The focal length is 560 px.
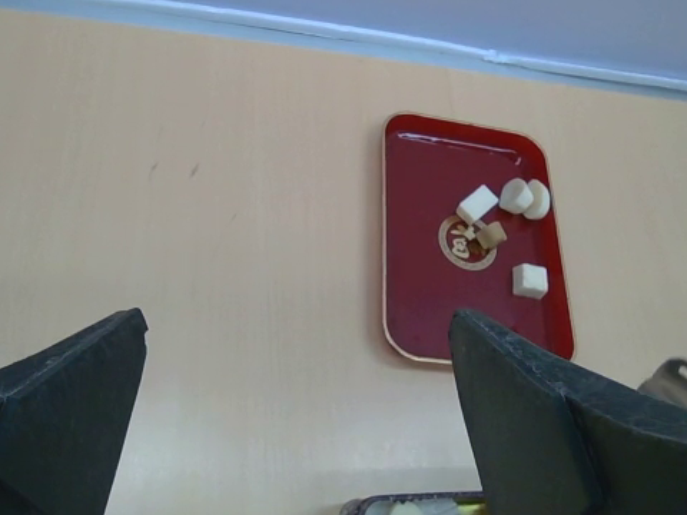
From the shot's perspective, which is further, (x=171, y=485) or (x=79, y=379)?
(x=171, y=485)

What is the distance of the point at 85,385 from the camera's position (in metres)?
0.111

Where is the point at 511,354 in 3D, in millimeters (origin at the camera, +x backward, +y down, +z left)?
(-109, 19, -32)

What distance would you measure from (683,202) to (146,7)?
0.587m

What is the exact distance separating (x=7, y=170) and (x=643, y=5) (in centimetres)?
63.6

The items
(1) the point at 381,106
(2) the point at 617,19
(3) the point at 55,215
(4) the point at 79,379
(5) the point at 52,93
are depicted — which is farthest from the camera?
(2) the point at 617,19

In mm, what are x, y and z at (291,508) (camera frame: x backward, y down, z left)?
(-379, 172, 36)

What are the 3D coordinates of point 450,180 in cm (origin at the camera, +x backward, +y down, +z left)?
(-53.3, -7.2, -10.0)

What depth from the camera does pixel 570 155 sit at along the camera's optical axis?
0.587 meters

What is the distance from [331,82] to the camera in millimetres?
550

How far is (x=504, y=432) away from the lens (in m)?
0.112

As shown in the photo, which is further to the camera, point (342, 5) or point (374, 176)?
point (342, 5)

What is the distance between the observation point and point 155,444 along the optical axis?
0.374 metres

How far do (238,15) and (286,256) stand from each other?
279 millimetres

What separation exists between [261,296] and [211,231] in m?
0.069

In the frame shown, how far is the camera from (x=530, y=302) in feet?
1.629

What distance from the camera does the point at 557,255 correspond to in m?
0.512

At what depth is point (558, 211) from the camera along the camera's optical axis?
0.550 metres

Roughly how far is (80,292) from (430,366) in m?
0.273

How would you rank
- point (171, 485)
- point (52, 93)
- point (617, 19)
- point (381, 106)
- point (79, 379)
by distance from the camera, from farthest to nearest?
1. point (617, 19)
2. point (381, 106)
3. point (52, 93)
4. point (171, 485)
5. point (79, 379)

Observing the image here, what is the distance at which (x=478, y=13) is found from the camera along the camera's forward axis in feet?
1.961

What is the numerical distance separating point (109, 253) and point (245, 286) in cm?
10.7
